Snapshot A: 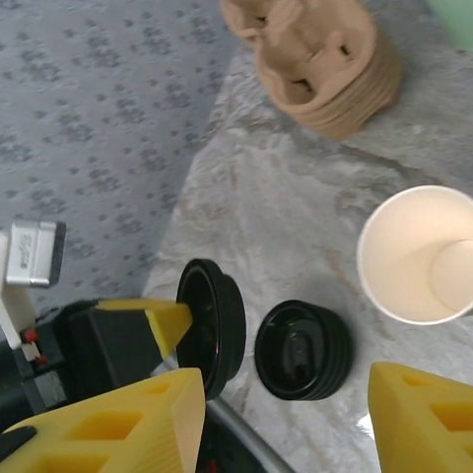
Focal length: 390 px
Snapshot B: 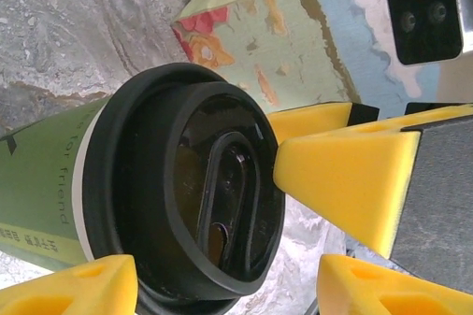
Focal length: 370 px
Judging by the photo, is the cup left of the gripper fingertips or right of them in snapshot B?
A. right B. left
B
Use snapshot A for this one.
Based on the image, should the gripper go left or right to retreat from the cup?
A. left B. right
A
